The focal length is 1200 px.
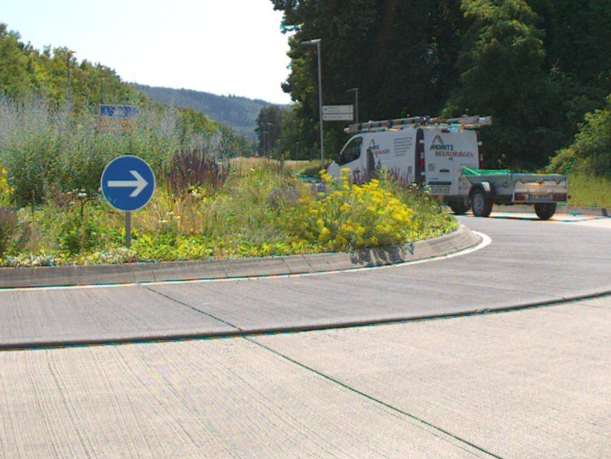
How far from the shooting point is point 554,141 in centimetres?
5082

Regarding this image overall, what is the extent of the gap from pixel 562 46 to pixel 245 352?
52758mm

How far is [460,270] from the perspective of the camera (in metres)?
13.1

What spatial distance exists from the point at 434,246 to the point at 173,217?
10.6 feet

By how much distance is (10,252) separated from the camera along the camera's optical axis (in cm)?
1218

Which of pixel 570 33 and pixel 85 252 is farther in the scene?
pixel 570 33

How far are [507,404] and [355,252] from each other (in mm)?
6733

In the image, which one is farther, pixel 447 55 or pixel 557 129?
pixel 447 55

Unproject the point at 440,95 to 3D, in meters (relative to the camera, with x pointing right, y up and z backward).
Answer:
(6.77, 6.43, -59.98)

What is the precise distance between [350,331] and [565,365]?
1.85 metres

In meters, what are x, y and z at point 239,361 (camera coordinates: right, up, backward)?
(-0.45, -0.84, -8.21)

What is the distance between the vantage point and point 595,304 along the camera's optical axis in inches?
428

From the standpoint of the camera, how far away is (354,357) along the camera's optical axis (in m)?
8.35

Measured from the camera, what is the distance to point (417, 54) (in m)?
59.1

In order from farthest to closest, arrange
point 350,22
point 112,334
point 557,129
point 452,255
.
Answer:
1. point 350,22
2. point 557,129
3. point 452,255
4. point 112,334

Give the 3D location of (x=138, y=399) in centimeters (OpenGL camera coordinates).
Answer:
(-98, -94, -712)

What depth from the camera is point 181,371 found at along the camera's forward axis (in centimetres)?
798

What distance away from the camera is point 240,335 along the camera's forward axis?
9167 mm

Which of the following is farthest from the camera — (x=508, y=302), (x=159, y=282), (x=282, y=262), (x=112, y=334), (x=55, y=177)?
(x=55, y=177)

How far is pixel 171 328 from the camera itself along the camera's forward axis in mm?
9271

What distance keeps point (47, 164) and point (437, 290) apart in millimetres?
6995

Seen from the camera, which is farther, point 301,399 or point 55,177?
point 55,177

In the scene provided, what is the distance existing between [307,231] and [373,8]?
53.0m
